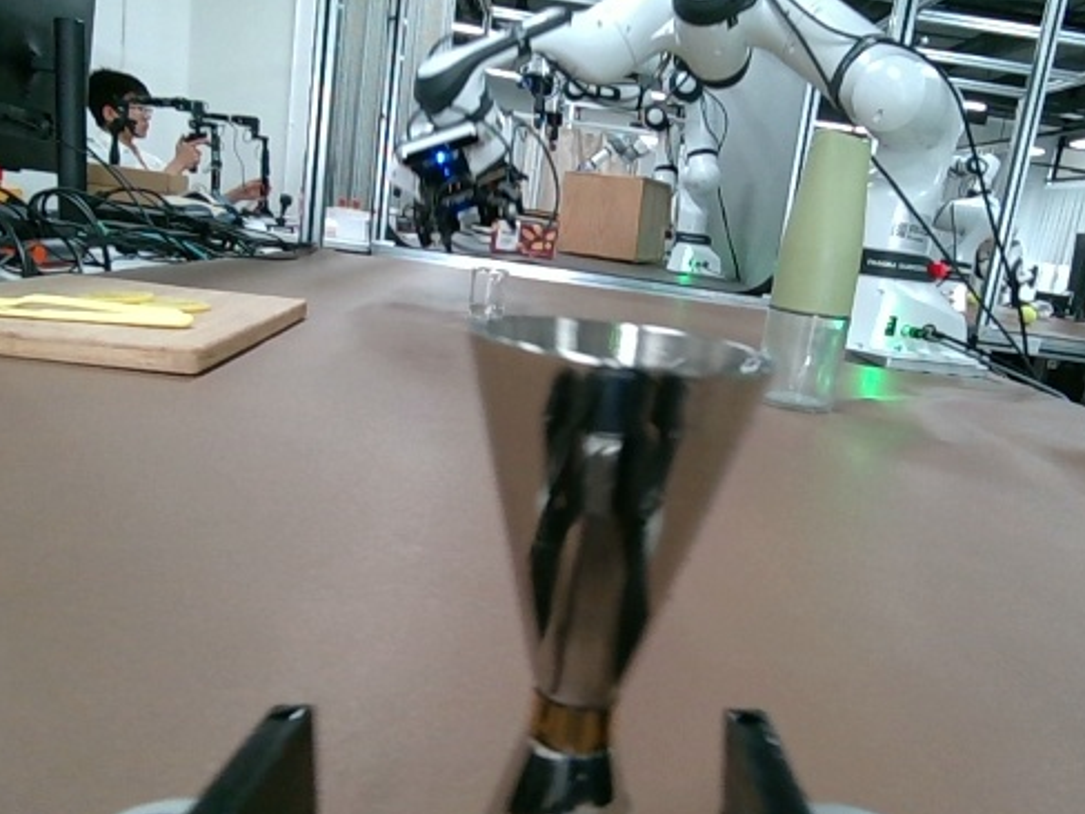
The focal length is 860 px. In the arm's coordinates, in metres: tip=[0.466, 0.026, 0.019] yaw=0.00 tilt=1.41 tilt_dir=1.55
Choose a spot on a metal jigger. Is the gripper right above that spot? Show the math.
Metal jigger: at (601, 537)
Going straight down, the gripper lands at: (520, 737)
Gap right in the picture ≈ 0.007 m
Gap up in the picture ≈ -0.036 m (measured in the arm's xy plane; from this camera angle, the point appears above the landing spot)
Picture right, in the arm's axes = (cos(yaw), sin(yaw)) = (cos(0.00), sin(0.00)) = (1.000, 0.000)
Picture up, in the arm's axes = (-sin(yaw), cos(yaw)) = (0.000, 1.000)
Move = gap right × picture right + gap up × picture up = 0.007 × (1.000, 0.000) + (-0.036) × (0.000, 1.000) = (0.007, -0.036) m
New position = tip + move = (0.466, 0.026) + (0.007, -0.036) = (0.473, -0.010) m
Distance to move = √(0.007² + (-0.036)²) = 0.037 m
Lined up (within 0.02 m)? 0.037 ≥ 0.02, so no
